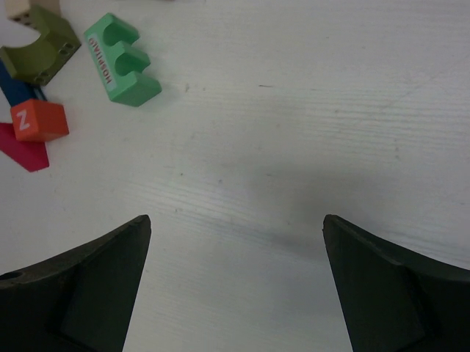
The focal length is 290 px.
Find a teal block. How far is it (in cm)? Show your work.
Pixel: (120, 62)
Endpoints: (98, 70), (142, 51)
Span in the image = √((142 - 98)² + (70 - 51)²) = 48 px
Actual span ≈ 3.6 cm
Distance from the camera = focal length · actual span / span in the image = 290 · 3.6 / 48 = 21.8 cm
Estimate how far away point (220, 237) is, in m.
0.220
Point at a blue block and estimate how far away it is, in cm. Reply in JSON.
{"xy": [18, 92], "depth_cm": 26.7}
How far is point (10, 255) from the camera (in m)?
0.310
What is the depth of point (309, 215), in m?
0.196
